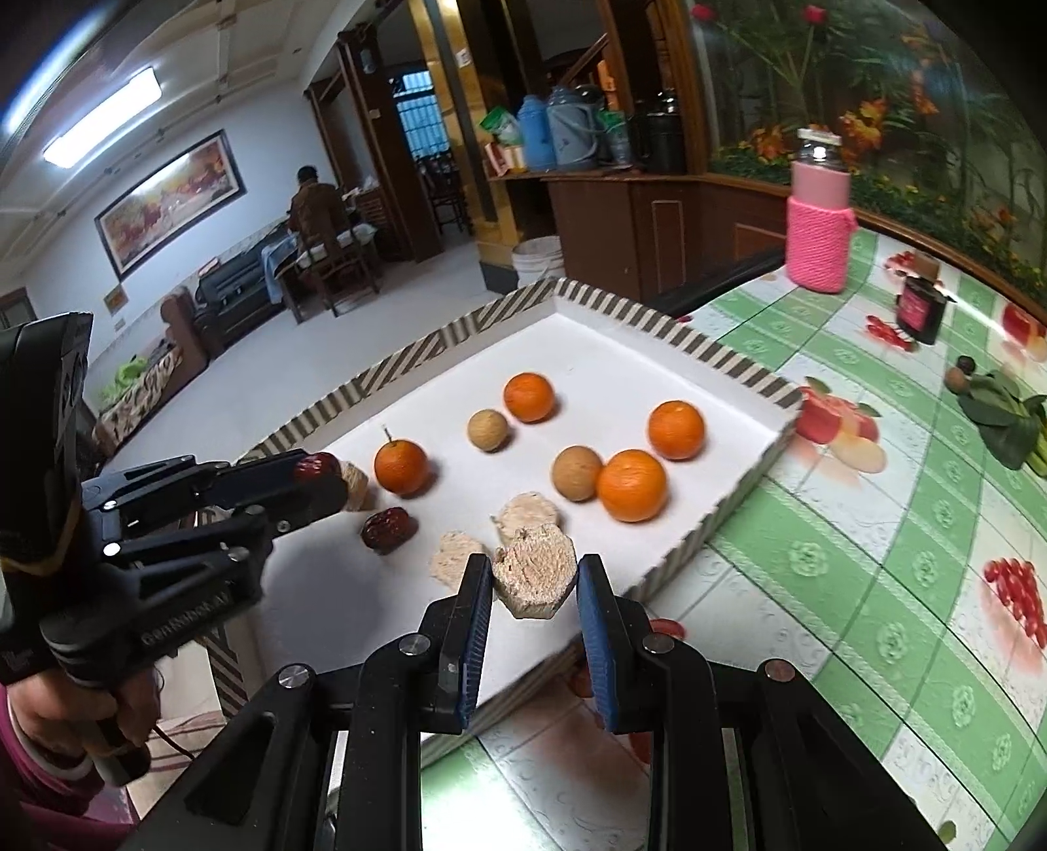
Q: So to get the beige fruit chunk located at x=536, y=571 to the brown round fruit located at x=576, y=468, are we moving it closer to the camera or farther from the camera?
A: farther
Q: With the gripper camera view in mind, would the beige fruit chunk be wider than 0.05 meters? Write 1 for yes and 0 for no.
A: 0
